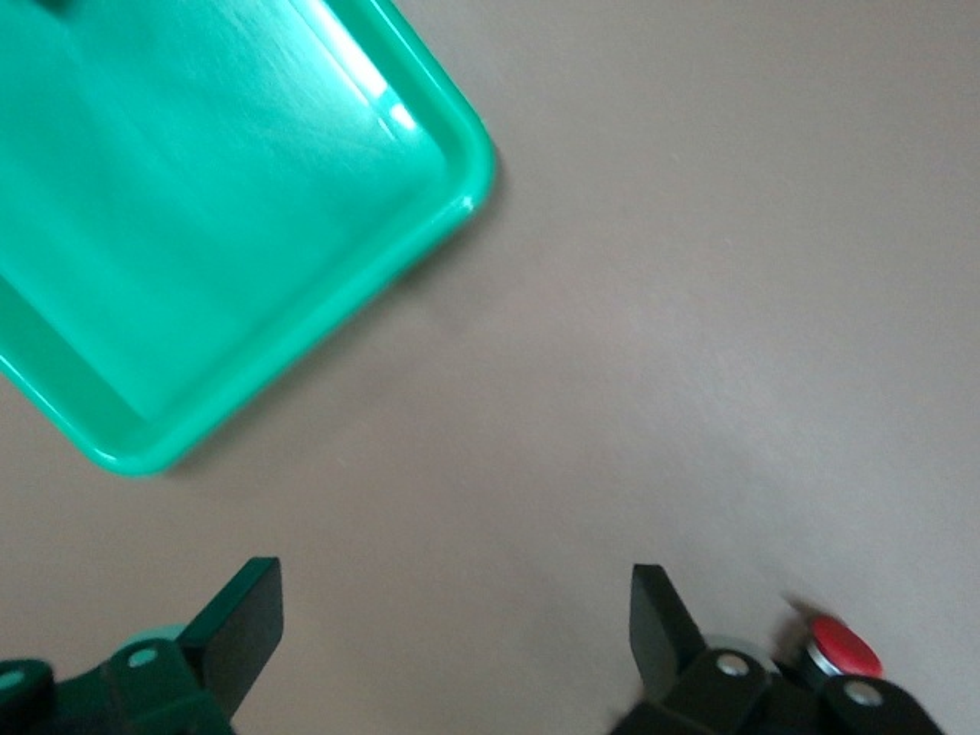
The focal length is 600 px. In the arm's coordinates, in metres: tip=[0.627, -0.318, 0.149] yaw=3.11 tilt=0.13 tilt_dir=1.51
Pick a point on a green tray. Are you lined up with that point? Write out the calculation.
Green tray: at (225, 169)
Going straight down, the gripper lands at: (476, 429)
Offset right in the picture ≈ -0.115 m
Offset up in the picture ≈ 0.132 m
Picture right, in the arm's axes = (cos(yaw), sin(yaw)) = (cos(3.11), sin(3.11)) = (-1.000, 0.032)
Picture up, in the arm's axes = (-sin(yaw), cos(yaw)) = (-0.032, -1.000)
Move = offset right × picture right + offset up × picture up = -0.115 × (-1.000, 0.032) + 0.132 × (-0.032, -1.000) = (0.111, -0.136) m
Goal = tip + move = (0.627, -0.318) + (0.111, -0.136) = (0.738, -0.454) m
Distance to move = √(0.111² + (-0.136)²) = 0.176 m
Lined up (within 0.02 m)? 0.176 ≥ 0.02, so no
